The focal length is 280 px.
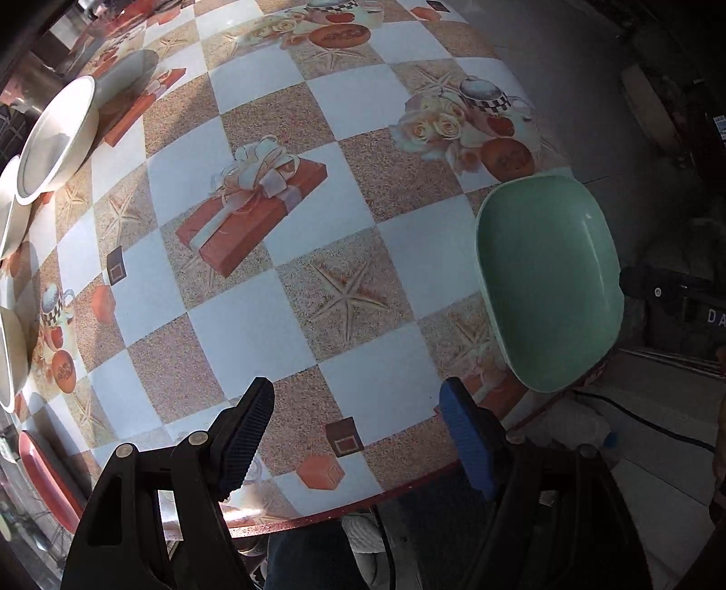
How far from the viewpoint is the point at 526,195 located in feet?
0.535

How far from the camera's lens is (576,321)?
0.174 metres

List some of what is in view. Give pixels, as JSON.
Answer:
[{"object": "red plate", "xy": [46, 481]}]

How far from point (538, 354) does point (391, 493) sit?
148mm

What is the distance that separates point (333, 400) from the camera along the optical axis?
0.165 metres

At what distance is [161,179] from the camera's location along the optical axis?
143 mm

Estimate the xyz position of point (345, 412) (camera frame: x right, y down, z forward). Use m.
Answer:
(-0.007, 0.064, 0.166)

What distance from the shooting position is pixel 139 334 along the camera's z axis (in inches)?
5.83

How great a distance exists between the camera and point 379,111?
15.6cm

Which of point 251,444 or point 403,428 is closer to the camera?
point 251,444

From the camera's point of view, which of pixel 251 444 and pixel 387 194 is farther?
pixel 387 194

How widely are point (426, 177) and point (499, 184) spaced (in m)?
0.057

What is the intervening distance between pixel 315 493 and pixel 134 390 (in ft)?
0.498

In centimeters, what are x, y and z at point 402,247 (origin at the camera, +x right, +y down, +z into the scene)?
(2.7, -3.7, 16.3)

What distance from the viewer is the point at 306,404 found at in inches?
6.42

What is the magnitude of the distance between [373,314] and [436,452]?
110 millimetres

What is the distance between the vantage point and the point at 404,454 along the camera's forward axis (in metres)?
0.173
